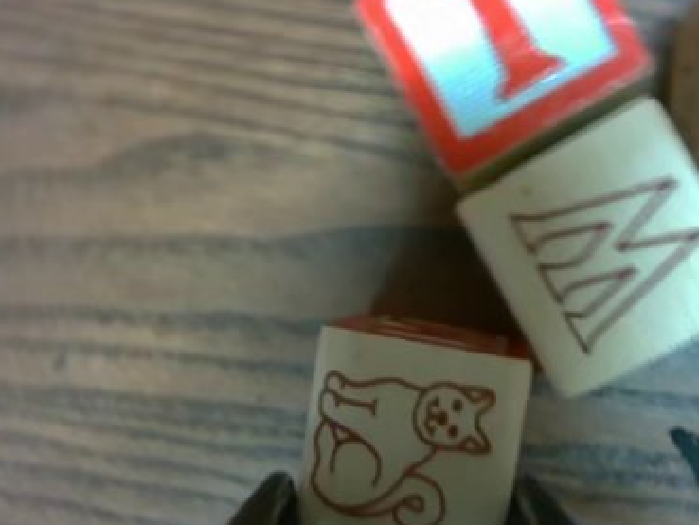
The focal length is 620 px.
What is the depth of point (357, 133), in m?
0.117
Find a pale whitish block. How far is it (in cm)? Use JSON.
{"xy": [605, 241], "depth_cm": 8.0}
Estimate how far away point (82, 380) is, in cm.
13.0
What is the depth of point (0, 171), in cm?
13.3
